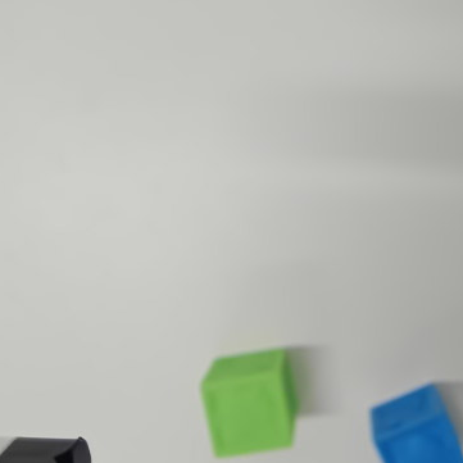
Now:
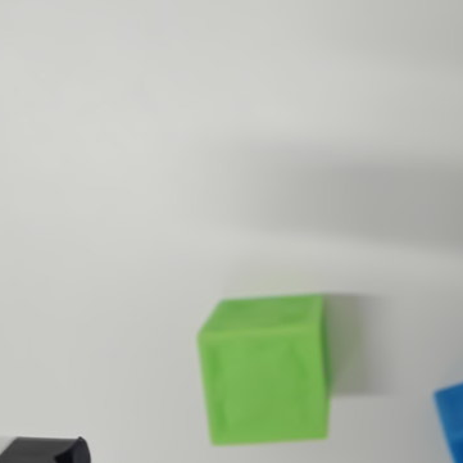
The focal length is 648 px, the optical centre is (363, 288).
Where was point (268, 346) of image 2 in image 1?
[247, 388]
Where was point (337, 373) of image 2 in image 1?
[300, 402]
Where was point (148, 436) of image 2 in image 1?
[170, 458]
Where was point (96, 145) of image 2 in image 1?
[122, 262]
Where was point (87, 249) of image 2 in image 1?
[120, 332]
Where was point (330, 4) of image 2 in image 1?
[270, 159]
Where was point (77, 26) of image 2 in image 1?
[104, 187]
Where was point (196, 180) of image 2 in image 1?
[191, 279]
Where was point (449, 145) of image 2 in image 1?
[359, 241]
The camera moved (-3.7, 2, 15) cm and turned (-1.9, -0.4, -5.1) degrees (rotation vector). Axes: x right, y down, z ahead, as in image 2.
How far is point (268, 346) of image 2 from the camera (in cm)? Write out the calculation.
Same point in image 1: (247, 388)
Lens distortion: small
Corrected for the turn = (247, 388) rotated by (1.9, 0.4, 5.1) degrees = (245, 356)
Parallax in x = 245 - 268 = -23 px
Pixels from centre = 245 - 363 = -118 px
Depth = (focal length × move right - pixels from centre × move ahead) / parallax = (648 × (-3.7) - (-118) × 15) / (-23) = (-2397.6 - (-1770)) / (-23) = -627.6 / (-23) = 27.3 cm
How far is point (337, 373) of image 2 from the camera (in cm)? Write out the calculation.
Same point in image 1: (300, 402)
Lens distortion: small
Corrected for the turn = (300, 402) rotated by (1.9, 0.4, 5.1) degrees = (296, 374)
Parallax in x = 296 - 337 = -41 px
Pixels from centre = 296 - 363 = -67 px
Depth = (focal length × move right - pixels from centre × move ahead) / parallax = (648 × (-3.7) - (-67) × 15) / (-41) = (-2397.6 - (-1005)) / (-41) = -1392.6 / (-41) = 34.0 cm
